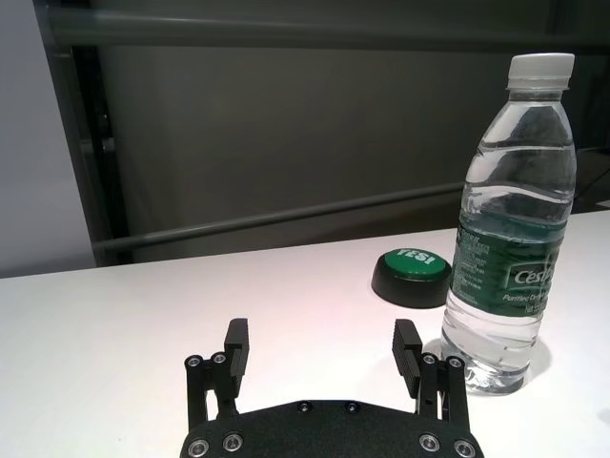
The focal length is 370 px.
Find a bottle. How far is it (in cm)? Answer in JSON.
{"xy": [509, 230], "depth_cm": 22.8}
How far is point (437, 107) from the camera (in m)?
1.12
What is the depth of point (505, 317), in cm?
24.5
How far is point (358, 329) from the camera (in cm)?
35.2
